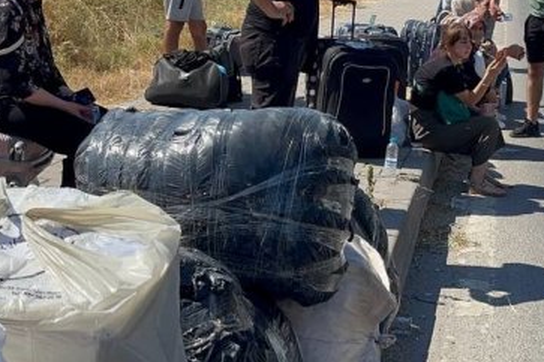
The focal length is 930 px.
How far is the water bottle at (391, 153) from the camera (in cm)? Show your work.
Opposite edges: (390, 137), (384, 172)
True size ≈ 22.0 cm
Size in pixels = √((390 − 384)² + (172 − 137)²) = 36 px
Depth = focal length × true size / size in pixels = 930 × 22.0 / 36 = 568.3 cm
